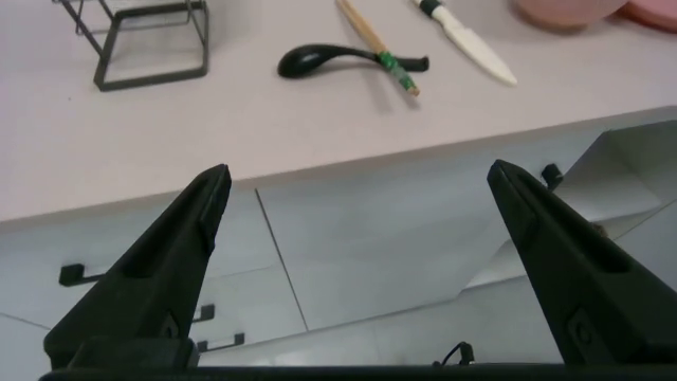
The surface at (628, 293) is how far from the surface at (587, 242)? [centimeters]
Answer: 1.8cm
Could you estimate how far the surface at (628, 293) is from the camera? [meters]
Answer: 0.073m
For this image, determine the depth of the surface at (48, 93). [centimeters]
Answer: 36.8cm
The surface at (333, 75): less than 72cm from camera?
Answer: yep
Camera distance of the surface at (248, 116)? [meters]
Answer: 0.332m
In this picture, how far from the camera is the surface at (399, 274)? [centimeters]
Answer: 61.2cm
